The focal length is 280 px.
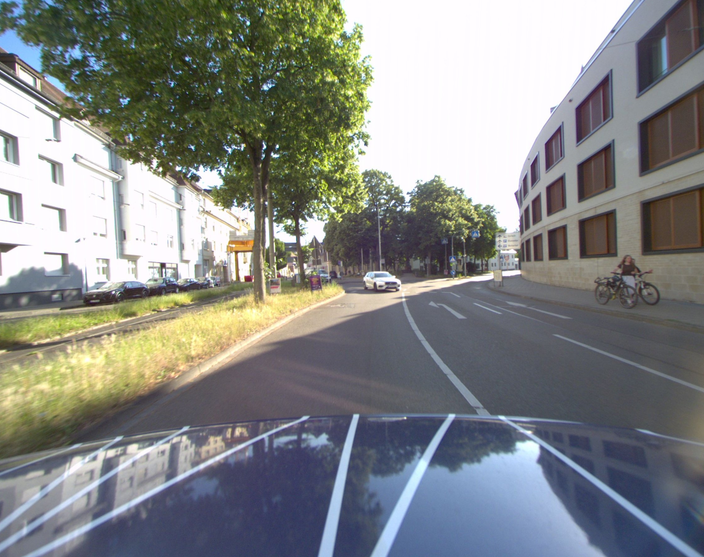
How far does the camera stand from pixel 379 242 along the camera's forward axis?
41927mm

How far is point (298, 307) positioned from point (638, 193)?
14.0m

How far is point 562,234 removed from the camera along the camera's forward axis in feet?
57.5

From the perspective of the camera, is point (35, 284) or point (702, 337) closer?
point (702, 337)

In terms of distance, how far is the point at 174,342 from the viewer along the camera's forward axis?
19.6ft

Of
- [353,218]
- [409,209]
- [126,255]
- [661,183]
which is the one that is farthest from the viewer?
[409,209]

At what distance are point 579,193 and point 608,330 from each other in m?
11.1

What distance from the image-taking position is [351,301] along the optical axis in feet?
49.9

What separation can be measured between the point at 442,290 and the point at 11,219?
87.7 ft

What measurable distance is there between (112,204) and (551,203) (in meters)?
34.8

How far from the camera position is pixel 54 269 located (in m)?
19.4

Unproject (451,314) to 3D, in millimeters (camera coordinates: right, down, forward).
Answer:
(3685, 1312, 10384)

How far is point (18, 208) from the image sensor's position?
16.1 metres

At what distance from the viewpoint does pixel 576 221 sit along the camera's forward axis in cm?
1521

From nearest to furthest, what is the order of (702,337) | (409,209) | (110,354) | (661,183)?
(110,354)
(702,337)
(661,183)
(409,209)

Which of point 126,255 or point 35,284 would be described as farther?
point 126,255

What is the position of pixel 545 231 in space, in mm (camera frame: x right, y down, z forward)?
(13785, -3355, 19797)

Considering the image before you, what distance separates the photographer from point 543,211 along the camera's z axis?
66.4ft

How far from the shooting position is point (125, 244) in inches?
1013

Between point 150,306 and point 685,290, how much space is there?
68.6 ft

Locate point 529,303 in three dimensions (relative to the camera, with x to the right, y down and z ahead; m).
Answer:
(8.23, 1.14, 13.02)

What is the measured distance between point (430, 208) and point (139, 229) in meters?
36.2

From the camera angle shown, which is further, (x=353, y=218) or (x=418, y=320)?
(x=353, y=218)
